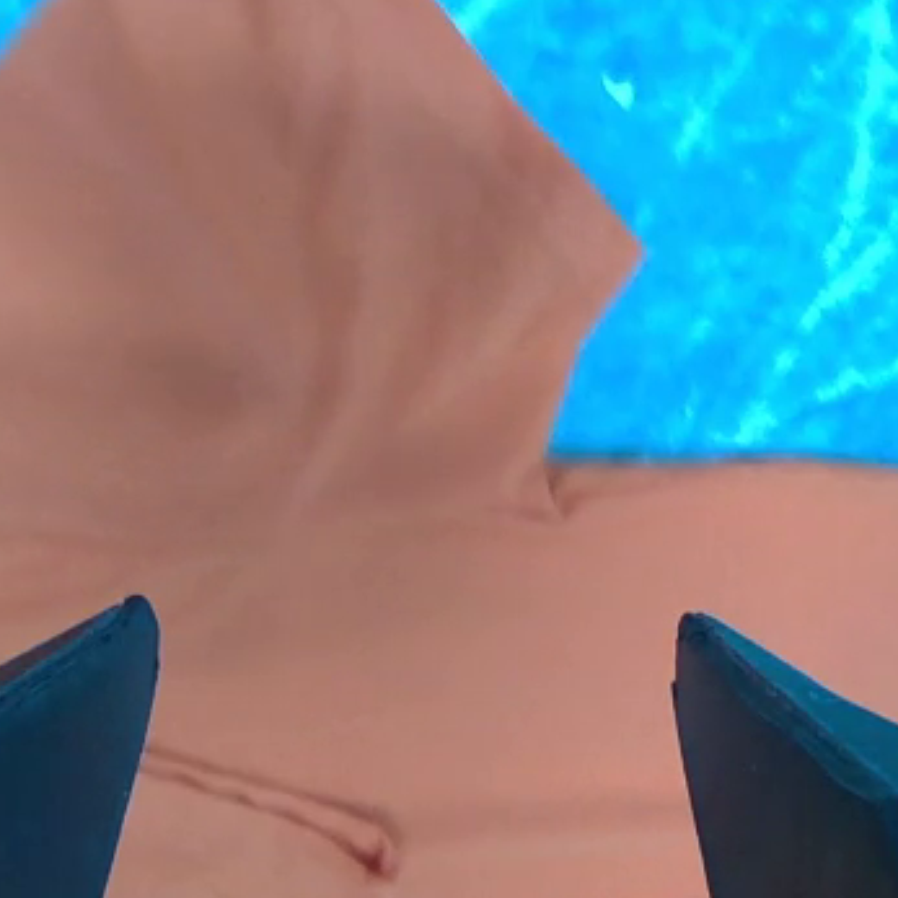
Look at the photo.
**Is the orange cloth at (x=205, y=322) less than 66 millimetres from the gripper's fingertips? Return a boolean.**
false

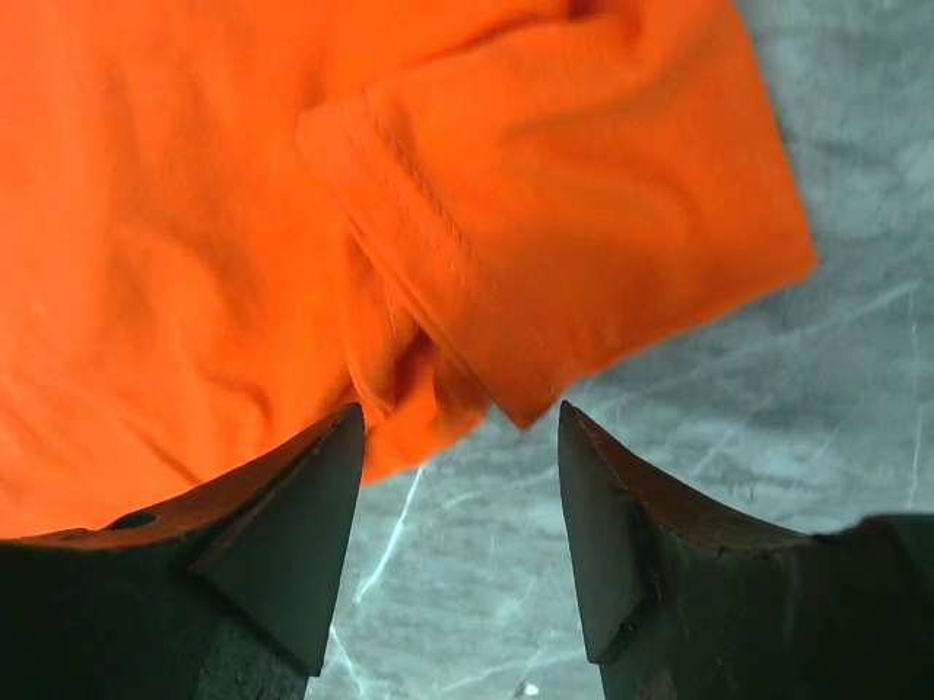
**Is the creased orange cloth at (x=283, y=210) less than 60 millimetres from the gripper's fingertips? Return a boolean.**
false

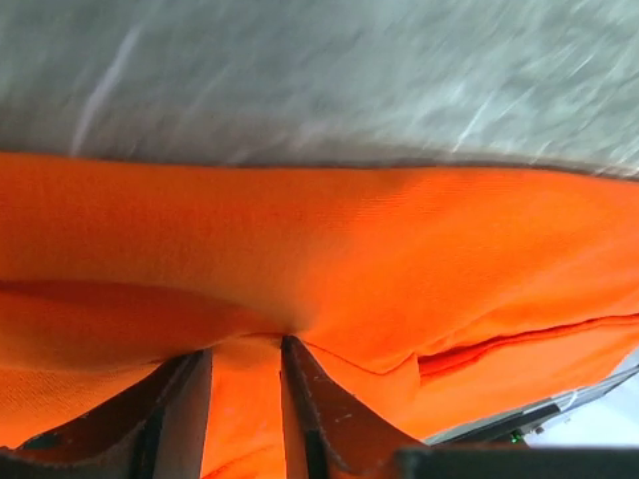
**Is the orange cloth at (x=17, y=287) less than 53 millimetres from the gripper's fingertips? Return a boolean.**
false

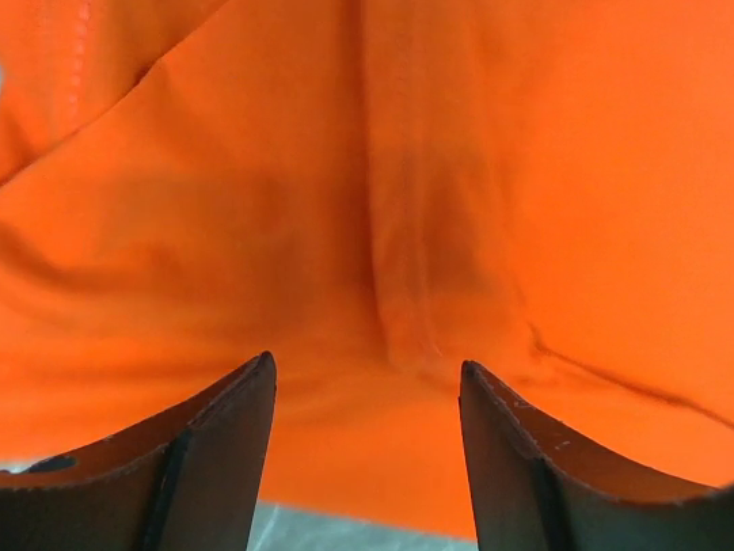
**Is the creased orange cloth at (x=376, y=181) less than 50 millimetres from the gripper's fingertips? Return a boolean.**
false

